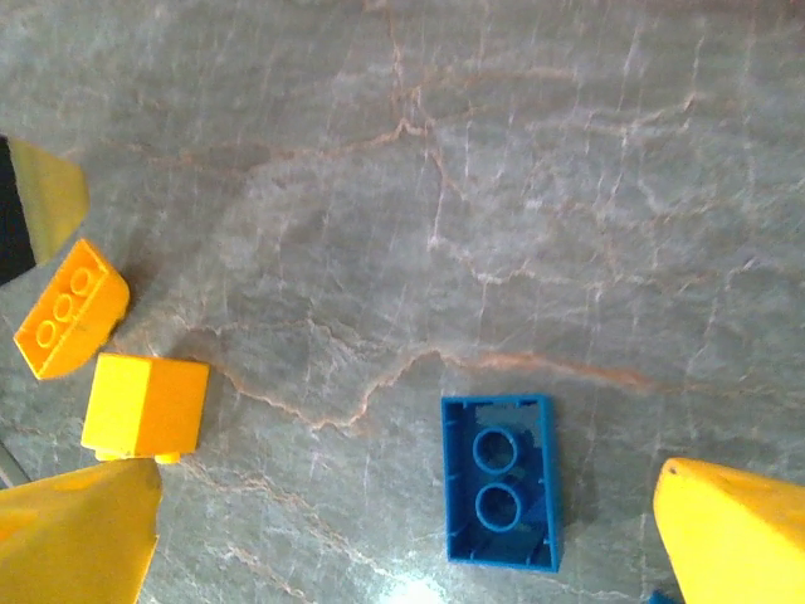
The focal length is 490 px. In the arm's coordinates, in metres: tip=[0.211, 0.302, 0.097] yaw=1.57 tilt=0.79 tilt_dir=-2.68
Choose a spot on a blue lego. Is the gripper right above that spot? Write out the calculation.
Blue lego: at (501, 482)
Going straight down, the gripper lands at: (492, 458)
Error right in the picture ~ 0.002 m
Error up in the picture ~ -0.006 m
Picture right, in the arm's axes = (cos(yaw), sin(yaw)) = (cos(1.57), sin(1.57)) = (0.001, 1.000)
Picture up, in the arm's axes = (-sin(yaw), cos(yaw)) = (-1.000, 0.001)
Move = error right * picture right + error up * picture up = 0.002 * (0.001, 1.000) + (-0.006) * (-1.000, 0.001) = (0.006, 0.002) m
New position = tip + move = (0.211, 0.302) + (0.006, 0.002) = (0.217, 0.304) m
Distance to move = sqrt(0.006**2 + 0.002**2) = 0.006 m
Lined up (within 0.02 m)? 0.006 < 0.02, so yes
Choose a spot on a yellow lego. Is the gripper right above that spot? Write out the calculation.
Yellow lego: at (146, 405)
Going straight down, the gripper lands at: (492, 458)
Error right in the picture ~ -0.136 m
Error up in the picture ~ 0.017 m
Picture right, in the arm's axes = (cos(yaw), sin(yaw)) = (cos(1.57), sin(1.57)) = (0.001, 1.000)
Picture up, in the arm's axes = (-sin(yaw), cos(yaw)) = (-1.000, 0.001)
Move = error right * picture right + error up * picture up = -0.136 * (0.001, 1.000) + 0.017 * (-1.000, 0.001) = (-0.017, -0.136) m
New position = tip + move = (0.211, 0.302) + (-0.017, -0.136) = (0.194, 0.166) m
Distance to move = sqrt((-0.017)**2 + (-0.136)**2) = 0.137 m
Lined up (within 0.02 m)? 0.137 >= 0.02, so no
